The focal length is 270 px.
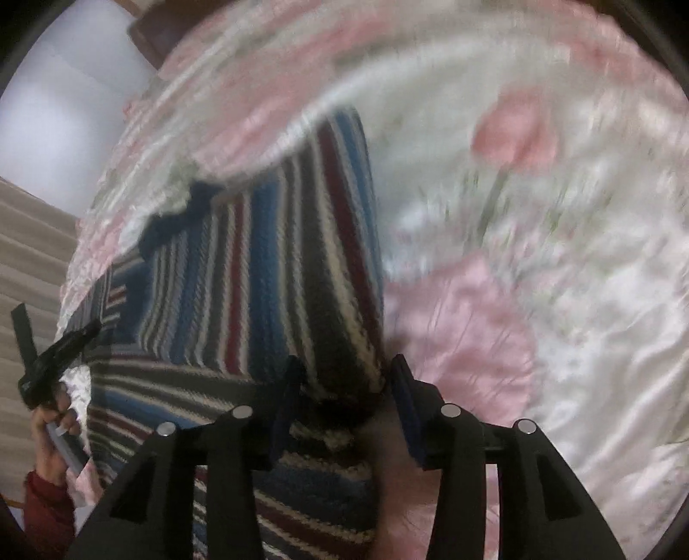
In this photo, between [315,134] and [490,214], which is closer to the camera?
[490,214]

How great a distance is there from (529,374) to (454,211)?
0.090m

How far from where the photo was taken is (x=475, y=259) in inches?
4.58

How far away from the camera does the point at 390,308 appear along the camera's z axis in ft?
0.435

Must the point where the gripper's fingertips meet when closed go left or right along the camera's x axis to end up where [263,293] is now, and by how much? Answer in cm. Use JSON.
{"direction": "left", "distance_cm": 5.3}

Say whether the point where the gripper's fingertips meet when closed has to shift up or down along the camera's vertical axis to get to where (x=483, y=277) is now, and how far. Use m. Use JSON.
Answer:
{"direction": "up", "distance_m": 0.044}

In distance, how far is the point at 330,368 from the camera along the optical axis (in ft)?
0.403

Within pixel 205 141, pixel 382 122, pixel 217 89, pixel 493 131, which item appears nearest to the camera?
pixel 493 131

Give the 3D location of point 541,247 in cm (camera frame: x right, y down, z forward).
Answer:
(9.5, -2.2, 10.1)

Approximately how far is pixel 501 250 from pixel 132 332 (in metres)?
0.389

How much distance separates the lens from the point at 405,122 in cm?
15.9

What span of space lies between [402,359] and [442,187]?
0.097m

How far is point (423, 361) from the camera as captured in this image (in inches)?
4.61

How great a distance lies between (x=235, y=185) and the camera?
0.766 feet

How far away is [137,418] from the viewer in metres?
0.215

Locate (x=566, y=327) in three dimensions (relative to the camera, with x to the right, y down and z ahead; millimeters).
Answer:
(99, 15, 86)

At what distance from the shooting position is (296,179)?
0.551 ft

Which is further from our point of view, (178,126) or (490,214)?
(178,126)

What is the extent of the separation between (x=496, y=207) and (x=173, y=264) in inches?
11.90

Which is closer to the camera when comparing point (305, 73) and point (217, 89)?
point (305, 73)

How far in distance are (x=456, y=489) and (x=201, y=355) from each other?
0.655 ft

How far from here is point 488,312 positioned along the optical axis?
107mm

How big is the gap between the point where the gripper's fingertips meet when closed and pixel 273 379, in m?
0.046

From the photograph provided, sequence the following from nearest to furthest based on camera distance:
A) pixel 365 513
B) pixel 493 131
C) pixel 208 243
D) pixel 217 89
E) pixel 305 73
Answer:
pixel 365 513, pixel 493 131, pixel 208 243, pixel 305 73, pixel 217 89

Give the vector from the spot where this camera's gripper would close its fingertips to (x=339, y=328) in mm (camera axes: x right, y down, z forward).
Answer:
(-4, -21, -9)

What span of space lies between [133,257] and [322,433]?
390 millimetres

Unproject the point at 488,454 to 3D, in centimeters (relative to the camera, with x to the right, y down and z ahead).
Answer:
(4.4, 5.0, 6.2)
